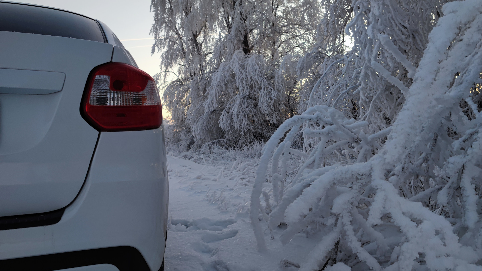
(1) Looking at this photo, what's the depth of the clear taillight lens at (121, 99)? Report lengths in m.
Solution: I'd say 1.132 meters.
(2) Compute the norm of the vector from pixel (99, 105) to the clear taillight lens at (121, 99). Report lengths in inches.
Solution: Somewhere around 3.0 inches.
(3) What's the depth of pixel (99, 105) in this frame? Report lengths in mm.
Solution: 1093 millimeters, roughly.
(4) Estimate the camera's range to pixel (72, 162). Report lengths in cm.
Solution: Its depth is about 103.0 centimeters.
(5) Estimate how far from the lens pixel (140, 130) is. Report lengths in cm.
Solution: 113.6 centimeters or so.
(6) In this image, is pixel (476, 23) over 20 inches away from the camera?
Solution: Yep
